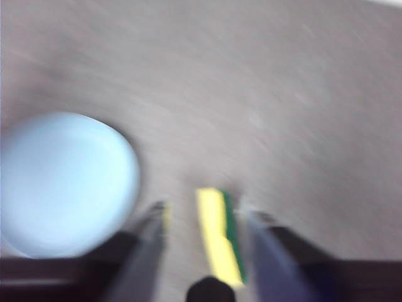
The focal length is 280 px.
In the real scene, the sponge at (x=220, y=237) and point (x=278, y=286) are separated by 9.1 inches, point to point.
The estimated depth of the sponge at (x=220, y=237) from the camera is 12.3 inches.
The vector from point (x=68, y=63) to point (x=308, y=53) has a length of 16.5 inches.
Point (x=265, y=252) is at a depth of 3.8 inches.
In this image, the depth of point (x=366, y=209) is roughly 15.3 inches.
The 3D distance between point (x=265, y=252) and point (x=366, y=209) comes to 14.0 inches.
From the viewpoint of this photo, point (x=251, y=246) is 4.4 inches away.
